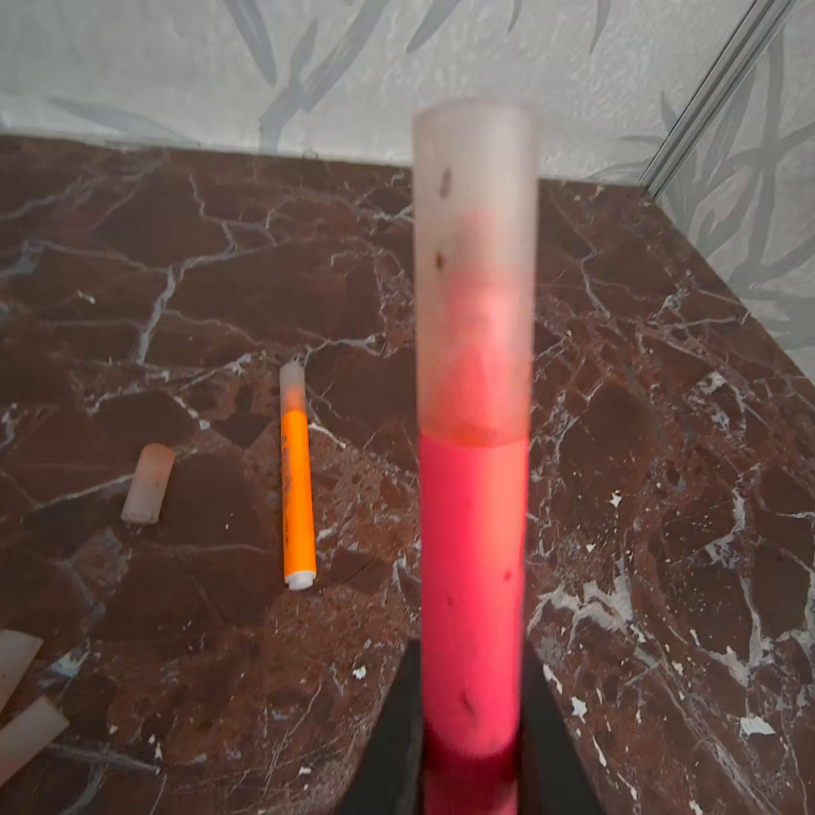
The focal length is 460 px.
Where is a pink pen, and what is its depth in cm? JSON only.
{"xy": [473, 140], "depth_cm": 5.0}
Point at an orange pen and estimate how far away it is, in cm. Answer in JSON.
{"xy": [296, 468], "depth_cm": 26.4}
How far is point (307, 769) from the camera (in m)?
0.206
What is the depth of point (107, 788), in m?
0.180
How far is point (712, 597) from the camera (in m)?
0.342
